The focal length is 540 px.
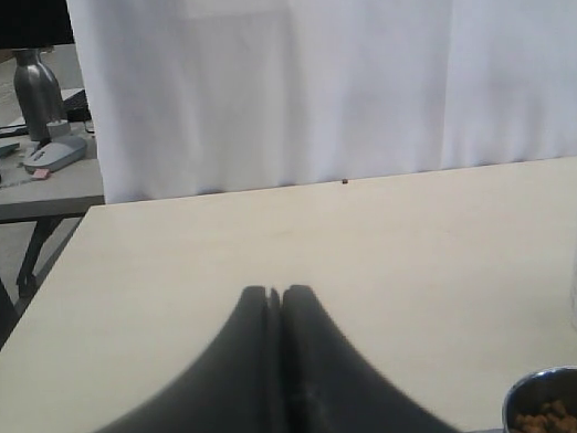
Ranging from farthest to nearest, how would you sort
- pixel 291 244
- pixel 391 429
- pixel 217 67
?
pixel 217 67, pixel 291 244, pixel 391 429

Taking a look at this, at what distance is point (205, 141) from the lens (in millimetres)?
657

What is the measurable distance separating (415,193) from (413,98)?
0.113 meters

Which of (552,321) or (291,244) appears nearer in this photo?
(552,321)

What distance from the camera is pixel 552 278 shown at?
47.5cm

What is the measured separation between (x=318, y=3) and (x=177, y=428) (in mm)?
584

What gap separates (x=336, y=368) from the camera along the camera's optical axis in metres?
0.084

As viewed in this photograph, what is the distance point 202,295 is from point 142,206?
0.753 ft

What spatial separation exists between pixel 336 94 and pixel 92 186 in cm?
40.1

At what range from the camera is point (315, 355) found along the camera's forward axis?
8.8 cm

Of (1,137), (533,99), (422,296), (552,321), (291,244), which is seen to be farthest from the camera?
(1,137)

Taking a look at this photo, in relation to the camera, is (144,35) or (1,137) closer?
(144,35)

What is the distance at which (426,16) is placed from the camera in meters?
0.601

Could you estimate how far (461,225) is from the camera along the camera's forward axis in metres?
0.568

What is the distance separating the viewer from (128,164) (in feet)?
2.188

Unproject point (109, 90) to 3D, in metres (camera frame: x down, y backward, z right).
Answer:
(-0.144, -0.619, -0.204)

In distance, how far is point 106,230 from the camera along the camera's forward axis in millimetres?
633

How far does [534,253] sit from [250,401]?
0.499 meters

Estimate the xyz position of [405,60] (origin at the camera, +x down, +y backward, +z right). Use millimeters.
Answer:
(-179, -622, 133)

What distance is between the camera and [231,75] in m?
0.617

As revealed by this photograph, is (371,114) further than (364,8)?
Yes

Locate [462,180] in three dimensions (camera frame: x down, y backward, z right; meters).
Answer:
(-0.044, -0.662, 0.211)

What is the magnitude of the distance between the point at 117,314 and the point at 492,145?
0.483 metres
